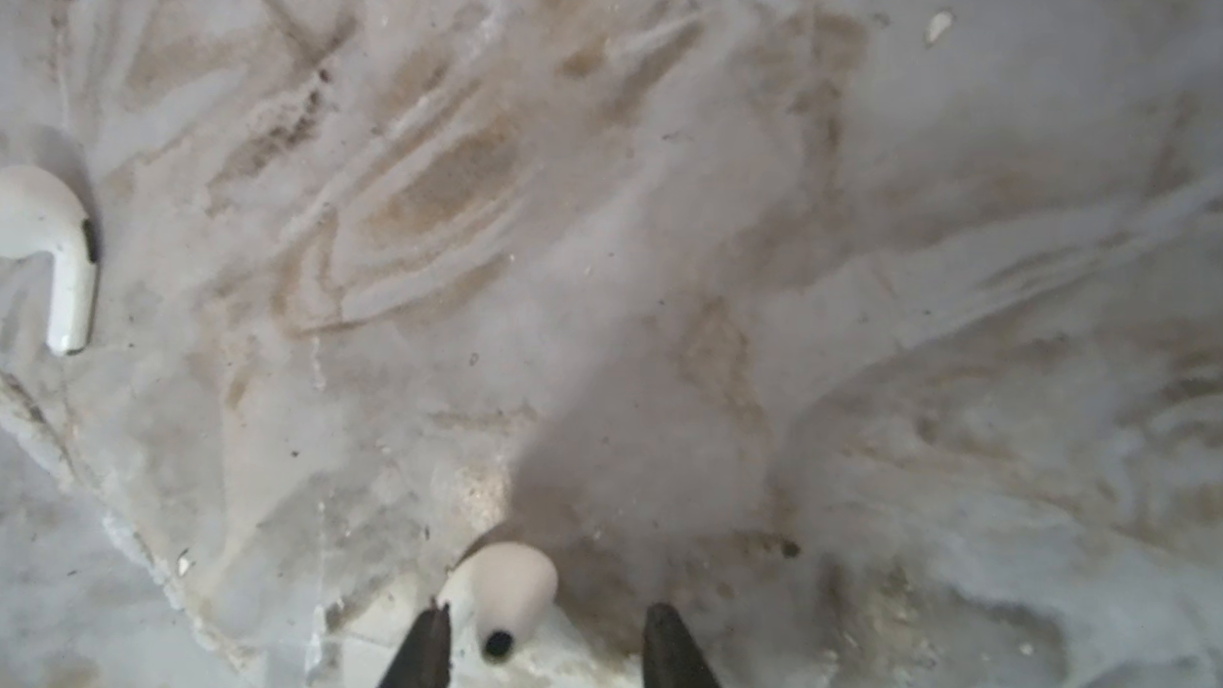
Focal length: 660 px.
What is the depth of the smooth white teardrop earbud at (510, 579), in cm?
10.0
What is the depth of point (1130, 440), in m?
0.089
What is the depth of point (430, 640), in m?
0.085
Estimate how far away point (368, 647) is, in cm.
12.1
